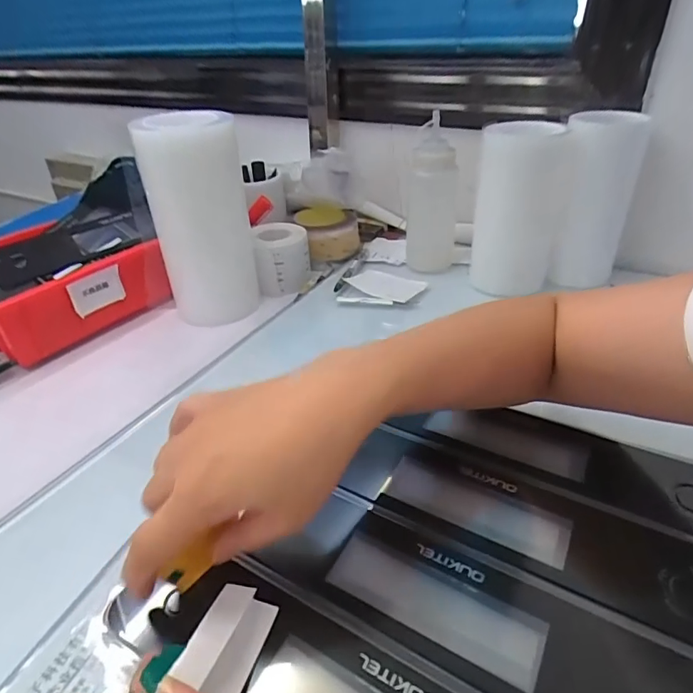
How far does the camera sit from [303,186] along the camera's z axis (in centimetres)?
75.0

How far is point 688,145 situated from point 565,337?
42.0 cm

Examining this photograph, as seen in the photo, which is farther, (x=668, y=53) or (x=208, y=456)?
(x=668, y=53)

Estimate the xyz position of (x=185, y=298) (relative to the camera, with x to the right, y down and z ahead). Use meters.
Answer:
(-0.214, -0.064, 0.636)

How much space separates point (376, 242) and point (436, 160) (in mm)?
180

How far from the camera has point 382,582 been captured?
0.919 ft

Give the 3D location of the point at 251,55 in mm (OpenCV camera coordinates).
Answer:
(-165, -504, 827)

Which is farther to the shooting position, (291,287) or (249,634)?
(291,287)

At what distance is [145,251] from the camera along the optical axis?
61.4 cm

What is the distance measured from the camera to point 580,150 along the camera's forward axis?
0.537m

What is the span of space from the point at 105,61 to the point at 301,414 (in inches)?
51.02

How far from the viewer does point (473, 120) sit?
0.666 m

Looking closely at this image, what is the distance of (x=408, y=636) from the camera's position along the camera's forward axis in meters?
0.252

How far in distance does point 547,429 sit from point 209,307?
0.449 meters

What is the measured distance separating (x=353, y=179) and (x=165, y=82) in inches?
20.82

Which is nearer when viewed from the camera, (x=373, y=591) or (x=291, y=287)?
(x=373, y=591)

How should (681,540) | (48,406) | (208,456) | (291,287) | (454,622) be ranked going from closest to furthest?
(208,456)
(454,622)
(681,540)
(48,406)
(291,287)

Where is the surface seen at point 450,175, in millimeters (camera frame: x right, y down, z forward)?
(140, -230, 640)

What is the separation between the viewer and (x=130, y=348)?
0.580 m

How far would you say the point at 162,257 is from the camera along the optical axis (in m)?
0.615

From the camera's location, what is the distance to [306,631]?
25.8 centimetres

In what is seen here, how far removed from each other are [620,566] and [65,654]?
1.112ft

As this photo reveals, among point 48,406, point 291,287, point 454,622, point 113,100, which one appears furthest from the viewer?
point 113,100
